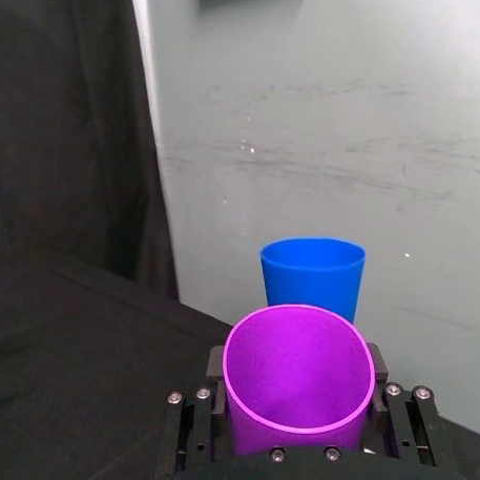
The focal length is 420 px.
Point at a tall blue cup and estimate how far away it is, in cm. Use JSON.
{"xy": [317, 272], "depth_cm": 22.1}
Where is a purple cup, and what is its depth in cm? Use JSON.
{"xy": [298, 369], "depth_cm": 17.0}
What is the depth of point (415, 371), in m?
0.668
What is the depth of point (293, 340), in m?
0.166
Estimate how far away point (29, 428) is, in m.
0.354
